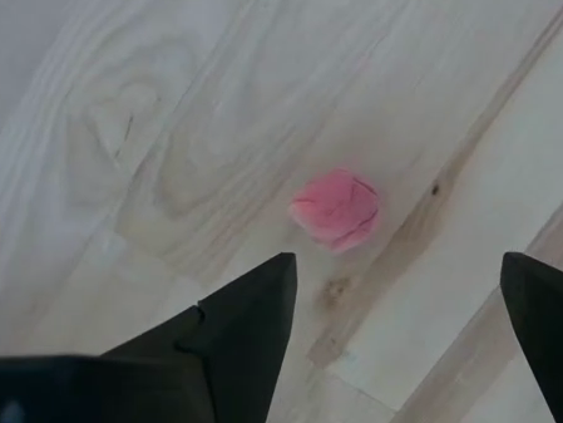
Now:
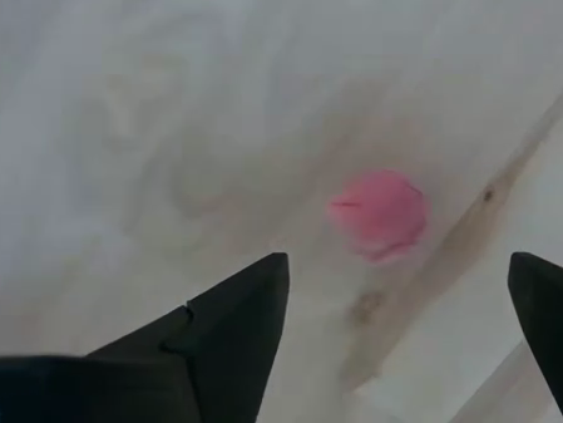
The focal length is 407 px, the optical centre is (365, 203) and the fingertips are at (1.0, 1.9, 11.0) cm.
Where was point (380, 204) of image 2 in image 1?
[338, 200]
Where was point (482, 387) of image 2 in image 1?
[440, 361]
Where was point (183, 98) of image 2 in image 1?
[165, 112]
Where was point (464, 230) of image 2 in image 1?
[416, 220]
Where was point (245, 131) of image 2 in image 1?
[219, 139]
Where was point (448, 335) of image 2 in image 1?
[406, 315]
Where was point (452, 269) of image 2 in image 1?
[406, 255]
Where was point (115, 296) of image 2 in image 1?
[109, 290]
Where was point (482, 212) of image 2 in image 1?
[430, 205]
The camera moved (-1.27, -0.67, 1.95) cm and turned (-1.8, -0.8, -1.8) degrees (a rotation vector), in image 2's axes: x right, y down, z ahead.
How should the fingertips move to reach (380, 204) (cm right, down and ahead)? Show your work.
Same point in image 1: (338, 200)
Lens distortion: small
With the camera's turn undone = (338, 200) rotated by (1.8, 0.8, 1.8) degrees = (344, 186)
Disparity in x = 344 - 380 = -36 px
Pixels from centre = 344 - 365 = -21 px
Depth = (focal length × move right - pixels from centre × move ahead) / disparity = (407 × (-1.27) - (-21) × 1.95) / (-36) = (-516.89 - (-40.95)) / (-36) = -475.94 / (-36) = 13.2 cm
Right of the camera = (x - centre x) × depth / focal length = (380 - 365) × 13.2 / 407 = 0.5 cm
Down from the camera = (y - centre y) × depth / focal length = (204 - 203) × 13.2 / 407 = 0.0 cm
Offset = (right, down, depth) - fingertips = (0.5, 0.0, 13.2) - (1.0, 1.9, 11.0) = (-0.5, -1.9, 2.2) cm
Between the fingers? no
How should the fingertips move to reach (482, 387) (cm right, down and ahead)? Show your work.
Same point in image 1: (440, 361)
Lens distortion: small
With the camera's turn undone = (440, 361) rotated by (1.8, 0.8, 1.8) degrees = (440, 349)
Disparity in x = 440 - 482 = -42 px
Pixels from centre = 440 - 365 = 75 px
Depth = (focal length × move right - pixels from centre × move ahead) / disparity = (407 × (-1.27) - 75 × 1.95) / (-42) = (-516.89 - 146.25) / (-42) = -663.14 / (-42) = 15.8 cm
Right of the camera = (x - centre x) × depth / focal length = (482 - 365) × 15.8 / 407 = 4.5 cm
Down from the camera = (y - centre y) × depth / focal length = (387 - 203) × 15.8 / 407 = 7.1 cm
Offset = (right, down, depth) - fingertips = (4.5, 7.1, 15.8) - (1.0, 1.9, 11.0) = (3.5, 5.2, 4.8) cm
Between the fingers? no
